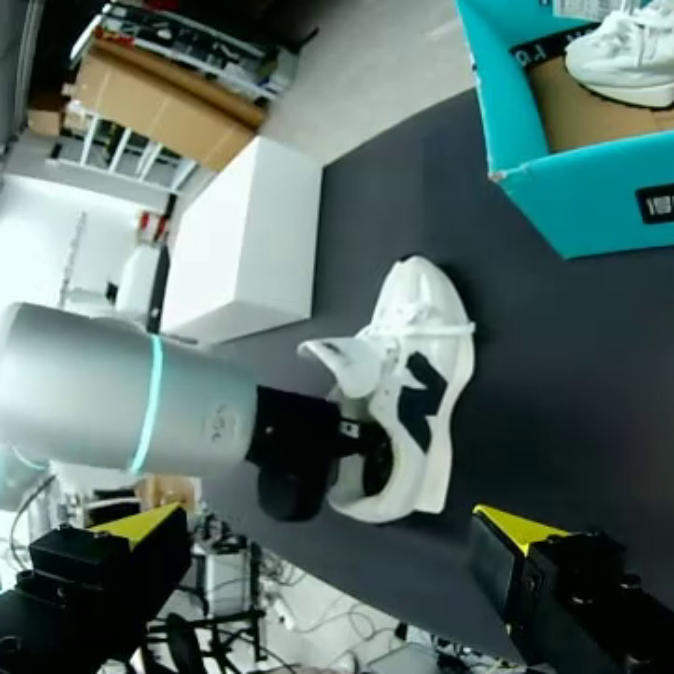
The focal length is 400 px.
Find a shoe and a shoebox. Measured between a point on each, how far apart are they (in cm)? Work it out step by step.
Shoe: at (406, 370), depth ~ 37.9 cm
Shoebox: at (609, 176), depth ~ 18.8 cm
Offset across the image ~ 16.8 cm
Depth offset = 37.9 - 18.8 = 19.1 cm
Straight-line distance = sqrt(offset across the image**2 + depth offset**2) = sqrt(16.8**2 + 19.1**2) = 25.4 cm
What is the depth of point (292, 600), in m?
1.771
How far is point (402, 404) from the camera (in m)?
0.370
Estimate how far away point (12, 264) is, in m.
3.346
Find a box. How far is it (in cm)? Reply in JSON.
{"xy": [118, 90], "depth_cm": 233.2}
